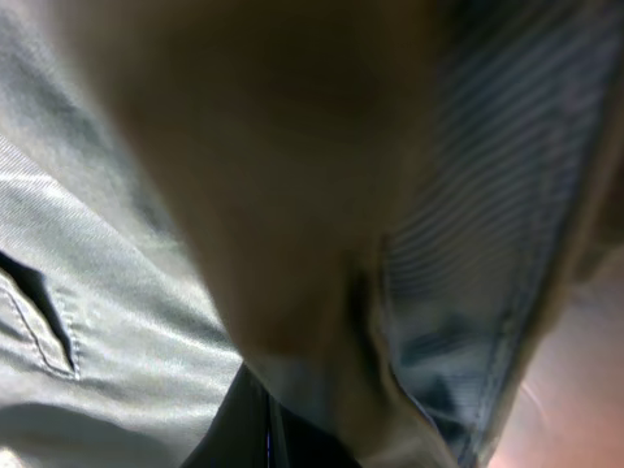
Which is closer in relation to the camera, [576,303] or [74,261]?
[576,303]

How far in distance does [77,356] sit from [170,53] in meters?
0.101

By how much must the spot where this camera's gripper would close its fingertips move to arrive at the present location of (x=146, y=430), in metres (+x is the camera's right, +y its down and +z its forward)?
(-0.046, 0.033, 0.045)

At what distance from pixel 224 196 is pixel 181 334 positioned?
4.9cm

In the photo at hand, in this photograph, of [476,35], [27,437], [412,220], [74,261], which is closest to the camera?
[476,35]

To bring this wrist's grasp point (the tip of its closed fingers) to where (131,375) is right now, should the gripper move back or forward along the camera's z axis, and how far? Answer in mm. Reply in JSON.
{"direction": "forward", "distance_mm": 29}

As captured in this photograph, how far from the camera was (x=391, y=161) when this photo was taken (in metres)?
0.068

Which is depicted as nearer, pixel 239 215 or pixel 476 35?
pixel 476 35

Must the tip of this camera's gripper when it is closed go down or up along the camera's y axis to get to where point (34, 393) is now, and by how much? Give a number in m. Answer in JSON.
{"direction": "down", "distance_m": 0.023}

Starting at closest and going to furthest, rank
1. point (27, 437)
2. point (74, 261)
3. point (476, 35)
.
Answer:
point (476, 35), point (74, 261), point (27, 437)

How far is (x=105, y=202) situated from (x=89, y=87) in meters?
0.027

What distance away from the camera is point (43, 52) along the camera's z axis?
0.226 feet

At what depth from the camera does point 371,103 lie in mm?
61

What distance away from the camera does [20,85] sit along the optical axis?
0.074 m

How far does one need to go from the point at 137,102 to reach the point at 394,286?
59mm

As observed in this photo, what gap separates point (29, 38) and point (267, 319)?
71 millimetres

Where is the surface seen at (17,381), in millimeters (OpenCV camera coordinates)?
(-105, 53, 139)

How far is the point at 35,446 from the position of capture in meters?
0.157

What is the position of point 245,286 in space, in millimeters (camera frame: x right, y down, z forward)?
(-15, 12, 92)

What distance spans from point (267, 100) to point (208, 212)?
0.092 ft

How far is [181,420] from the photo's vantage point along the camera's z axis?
0.132 meters

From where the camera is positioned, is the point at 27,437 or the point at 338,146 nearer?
the point at 338,146

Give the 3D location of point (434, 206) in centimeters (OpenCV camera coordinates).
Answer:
(2.0, -0.5, 7.1)

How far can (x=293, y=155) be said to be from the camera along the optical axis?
7.0 centimetres

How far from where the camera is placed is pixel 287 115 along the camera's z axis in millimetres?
65

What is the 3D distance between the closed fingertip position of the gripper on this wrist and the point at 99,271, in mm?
51

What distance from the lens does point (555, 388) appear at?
0.082 meters
